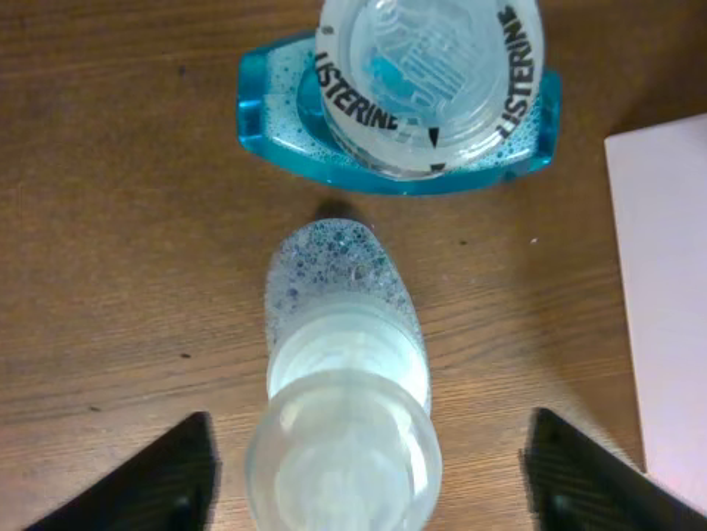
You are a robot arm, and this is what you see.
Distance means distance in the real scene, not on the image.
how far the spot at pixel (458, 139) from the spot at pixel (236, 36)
I'd say 20.3 cm.
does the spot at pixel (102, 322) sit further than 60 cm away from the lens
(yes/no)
No
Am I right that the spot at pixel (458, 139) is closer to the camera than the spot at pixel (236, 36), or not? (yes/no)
Yes
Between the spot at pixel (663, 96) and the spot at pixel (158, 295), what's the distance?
About 27.4 cm apart.
